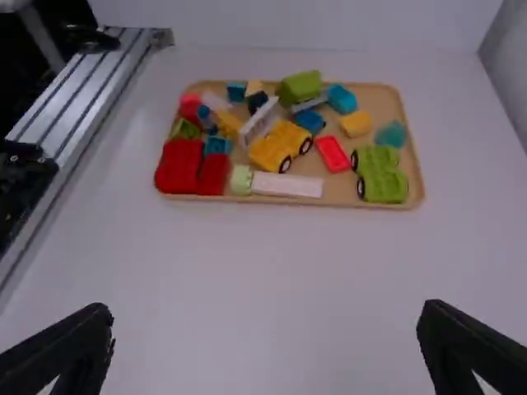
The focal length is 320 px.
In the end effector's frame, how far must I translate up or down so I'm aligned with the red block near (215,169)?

8.3 centimeters down.

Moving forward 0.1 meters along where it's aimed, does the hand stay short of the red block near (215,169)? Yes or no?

Yes.

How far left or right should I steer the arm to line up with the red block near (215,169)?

7.1 centimeters left.

